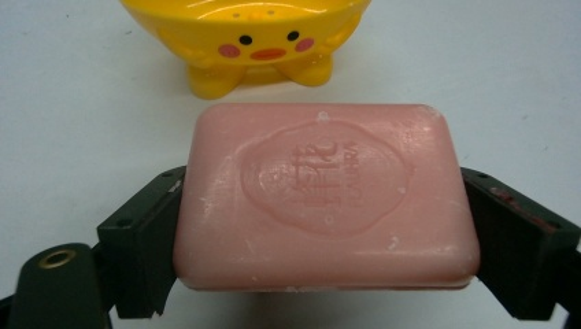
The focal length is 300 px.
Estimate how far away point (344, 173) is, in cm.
7.5
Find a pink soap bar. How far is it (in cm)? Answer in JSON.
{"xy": [325, 196], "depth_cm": 7.3}
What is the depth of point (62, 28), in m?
0.191
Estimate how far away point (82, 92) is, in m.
0.169
